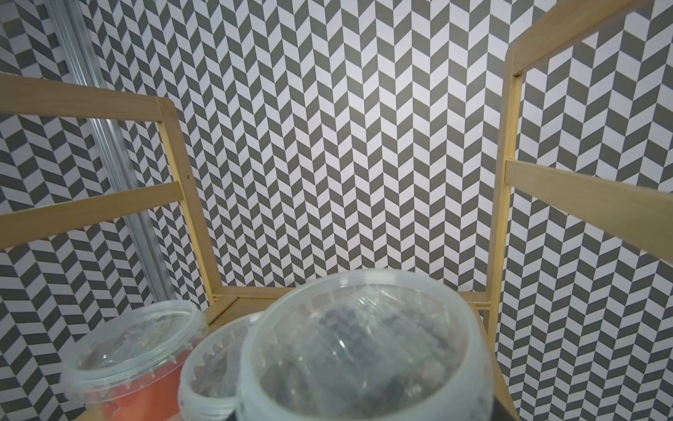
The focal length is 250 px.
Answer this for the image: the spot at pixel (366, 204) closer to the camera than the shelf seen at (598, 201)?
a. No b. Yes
a
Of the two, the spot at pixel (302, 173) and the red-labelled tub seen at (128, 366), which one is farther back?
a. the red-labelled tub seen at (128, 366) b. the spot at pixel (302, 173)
b
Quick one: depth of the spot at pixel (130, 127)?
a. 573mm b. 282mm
a
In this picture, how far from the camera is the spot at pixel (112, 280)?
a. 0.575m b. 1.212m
a
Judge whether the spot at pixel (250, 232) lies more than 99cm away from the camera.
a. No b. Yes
a
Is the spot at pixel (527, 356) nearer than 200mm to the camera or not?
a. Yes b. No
b
